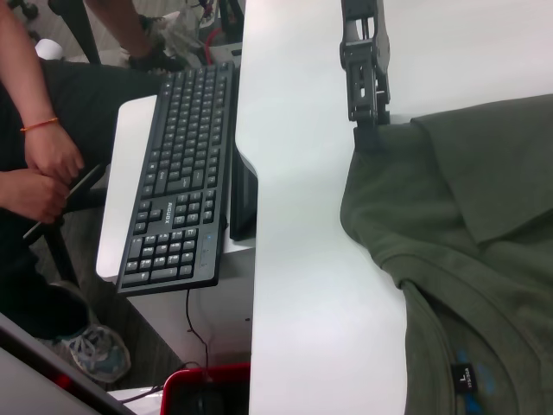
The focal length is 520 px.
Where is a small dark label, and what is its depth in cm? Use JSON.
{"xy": [463, 372], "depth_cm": 30.1}
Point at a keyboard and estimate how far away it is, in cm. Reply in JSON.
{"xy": [174, 246], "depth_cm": 66.0}
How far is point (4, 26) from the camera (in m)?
0.959
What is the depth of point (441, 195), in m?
0.395
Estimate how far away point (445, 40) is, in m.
0.517
